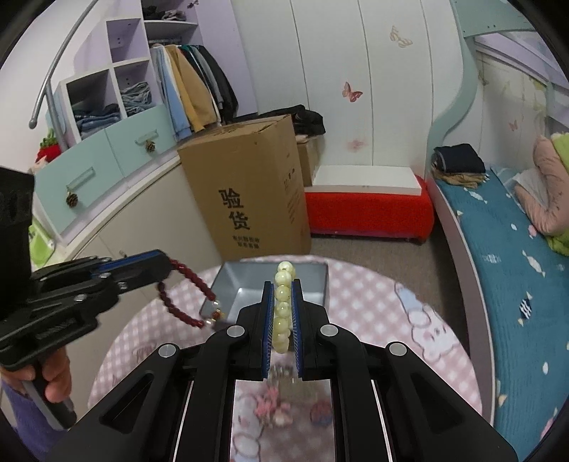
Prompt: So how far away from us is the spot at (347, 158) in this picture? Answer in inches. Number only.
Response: 55.2

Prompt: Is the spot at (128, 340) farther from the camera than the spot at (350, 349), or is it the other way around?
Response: spot at (128, 340)

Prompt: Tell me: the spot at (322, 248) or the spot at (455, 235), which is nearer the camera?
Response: spot at (455, 235)

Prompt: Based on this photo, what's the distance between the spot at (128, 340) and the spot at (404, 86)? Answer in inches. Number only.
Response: 64.3

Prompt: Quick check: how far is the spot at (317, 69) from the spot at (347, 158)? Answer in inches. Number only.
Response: 25.4

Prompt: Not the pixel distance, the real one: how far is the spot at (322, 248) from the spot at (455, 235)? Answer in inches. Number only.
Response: 32.7

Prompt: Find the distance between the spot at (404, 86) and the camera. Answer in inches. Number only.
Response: 37.0

